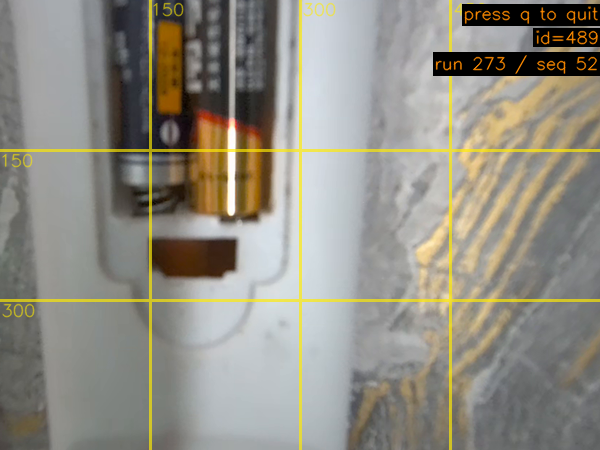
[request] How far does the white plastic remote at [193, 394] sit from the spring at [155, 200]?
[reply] 2.6 cm.
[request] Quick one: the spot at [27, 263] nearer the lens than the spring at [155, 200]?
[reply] No.
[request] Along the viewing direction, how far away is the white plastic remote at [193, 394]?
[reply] 6.6 cm.
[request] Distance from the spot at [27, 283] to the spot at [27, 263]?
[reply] 0.4 cm.
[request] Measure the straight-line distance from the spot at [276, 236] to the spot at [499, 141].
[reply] 4.3 cm.
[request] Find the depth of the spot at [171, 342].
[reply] 6.4 cm.
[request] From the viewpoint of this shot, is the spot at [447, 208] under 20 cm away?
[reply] Yes.
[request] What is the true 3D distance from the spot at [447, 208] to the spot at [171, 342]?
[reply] 5.1 cm.
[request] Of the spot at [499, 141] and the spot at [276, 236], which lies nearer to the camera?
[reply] The spot at [276, 236].
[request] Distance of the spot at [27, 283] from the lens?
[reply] 8.3 cm.
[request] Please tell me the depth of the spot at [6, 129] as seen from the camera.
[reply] 7.8 cm.
